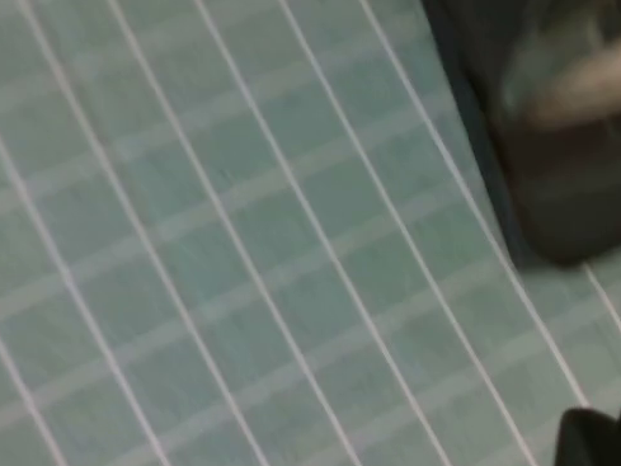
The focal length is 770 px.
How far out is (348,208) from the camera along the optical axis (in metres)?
0.401

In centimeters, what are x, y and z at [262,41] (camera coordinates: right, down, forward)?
(-2.5, -10.0, 40.8)

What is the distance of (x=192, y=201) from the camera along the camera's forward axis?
15.21 inches

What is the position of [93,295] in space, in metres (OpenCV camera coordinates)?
(-0.104, 0.030, 0.370)

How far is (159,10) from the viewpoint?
1.311 ft

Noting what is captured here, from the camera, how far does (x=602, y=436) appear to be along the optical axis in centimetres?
10.3

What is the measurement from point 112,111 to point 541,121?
0.232 m

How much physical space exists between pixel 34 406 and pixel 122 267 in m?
0.076

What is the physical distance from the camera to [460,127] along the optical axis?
16.55 inches

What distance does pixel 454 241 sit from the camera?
0.409 metres

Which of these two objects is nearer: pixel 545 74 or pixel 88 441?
pixel 88 441

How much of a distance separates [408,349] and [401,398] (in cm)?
2.5

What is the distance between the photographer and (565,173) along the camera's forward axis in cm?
43.1

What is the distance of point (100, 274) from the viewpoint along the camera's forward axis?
14.64 inches

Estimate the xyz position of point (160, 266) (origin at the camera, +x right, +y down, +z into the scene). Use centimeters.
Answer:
(-7.4, 1.6, 37.8)

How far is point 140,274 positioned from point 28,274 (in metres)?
0.051

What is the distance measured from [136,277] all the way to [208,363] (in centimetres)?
5.5

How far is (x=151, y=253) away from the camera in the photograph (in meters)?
0.378

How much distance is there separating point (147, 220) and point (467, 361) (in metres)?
0.179
